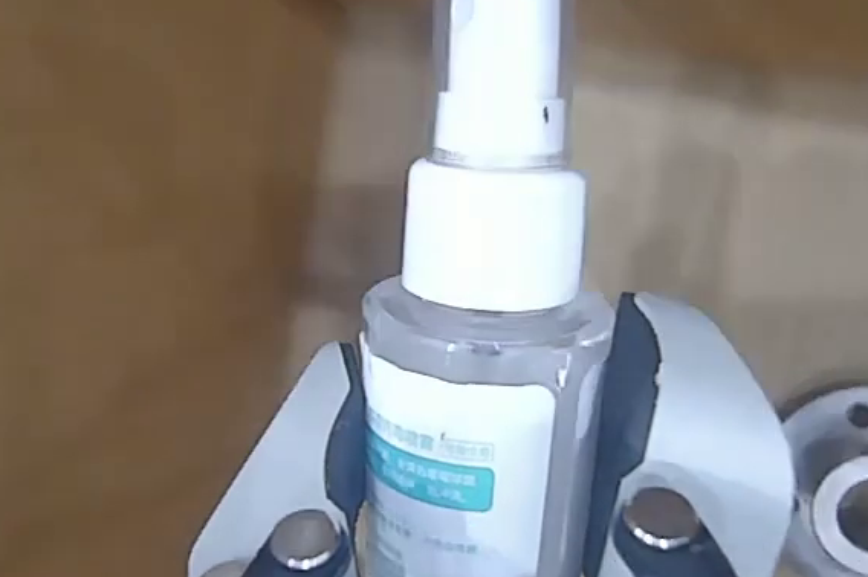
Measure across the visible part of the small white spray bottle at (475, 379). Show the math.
Actual span: about 3.4 cm
Endpoints: (364, 379), (599, 379)
Span in the image = 599 - 364 = 235 px
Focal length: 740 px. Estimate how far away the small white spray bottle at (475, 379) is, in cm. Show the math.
Distance from the camera = focal length * actual span / span in the image = 740 * 3.4 / 235 = 10.7 cm
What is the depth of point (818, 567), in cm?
18.7
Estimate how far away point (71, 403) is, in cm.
16.4
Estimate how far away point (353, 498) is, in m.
0.110
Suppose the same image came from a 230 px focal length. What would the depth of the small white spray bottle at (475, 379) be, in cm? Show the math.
Distance from the camera = focal length * actual span / span in the image = 230 * 3.4 / 235 = 3.3 cm
